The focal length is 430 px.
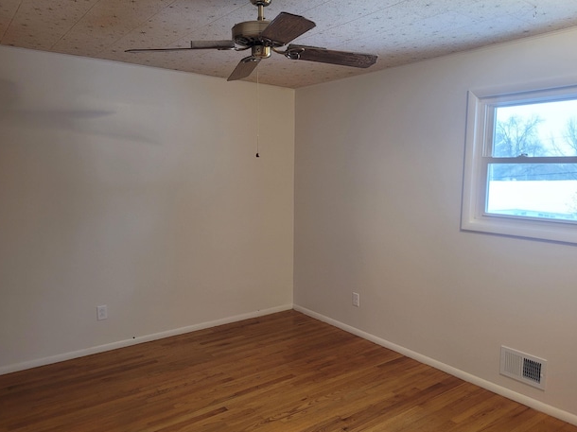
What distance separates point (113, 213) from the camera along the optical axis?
3.53 m

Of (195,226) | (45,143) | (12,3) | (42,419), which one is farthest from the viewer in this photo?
(195,226)

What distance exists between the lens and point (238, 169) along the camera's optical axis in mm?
4197

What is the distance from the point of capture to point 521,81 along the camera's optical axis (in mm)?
2713

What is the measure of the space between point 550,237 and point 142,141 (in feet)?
10.2

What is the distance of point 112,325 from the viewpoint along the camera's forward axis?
3.61 metres

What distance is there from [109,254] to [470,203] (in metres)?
2.84

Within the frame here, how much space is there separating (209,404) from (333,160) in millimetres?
2400

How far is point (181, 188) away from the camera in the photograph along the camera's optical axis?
3858 millimetres

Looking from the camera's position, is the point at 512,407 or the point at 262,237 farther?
the point at 262,237

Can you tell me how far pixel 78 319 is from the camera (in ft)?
11.3

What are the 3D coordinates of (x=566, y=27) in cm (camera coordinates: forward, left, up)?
(248, -160, 108)

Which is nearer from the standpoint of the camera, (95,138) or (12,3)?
(12,3)

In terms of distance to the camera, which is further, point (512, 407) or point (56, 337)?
point (56, 337)

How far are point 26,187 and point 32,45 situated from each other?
100cm

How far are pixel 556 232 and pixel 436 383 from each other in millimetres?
1328

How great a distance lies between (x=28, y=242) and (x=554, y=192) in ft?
12.0

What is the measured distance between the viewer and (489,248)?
2.94 m

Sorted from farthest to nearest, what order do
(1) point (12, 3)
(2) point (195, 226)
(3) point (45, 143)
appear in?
(2) point (195, 226)
(3) point (45, 143)
(1) point (12, 3)

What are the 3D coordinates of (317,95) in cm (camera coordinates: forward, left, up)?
(424, -28, 118)

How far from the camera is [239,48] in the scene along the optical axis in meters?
2.11

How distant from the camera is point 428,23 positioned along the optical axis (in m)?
2.43

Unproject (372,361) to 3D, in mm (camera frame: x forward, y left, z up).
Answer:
(3435, -671, -1167)
